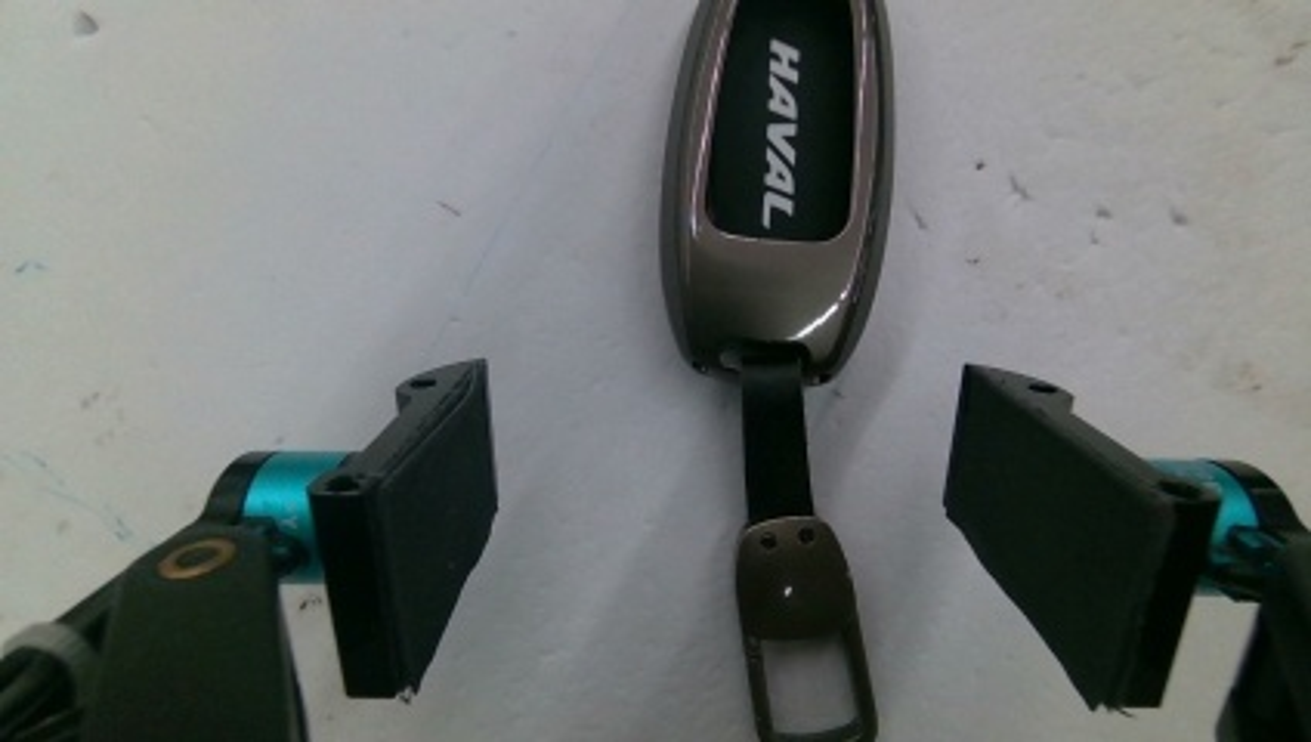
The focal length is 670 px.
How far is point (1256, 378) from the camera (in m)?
0.123
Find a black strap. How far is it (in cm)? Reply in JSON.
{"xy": [771, 369], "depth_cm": 11.5}
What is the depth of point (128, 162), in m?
0.148
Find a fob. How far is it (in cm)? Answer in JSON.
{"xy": [780, 125], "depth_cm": 11.9}
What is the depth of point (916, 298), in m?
0.130
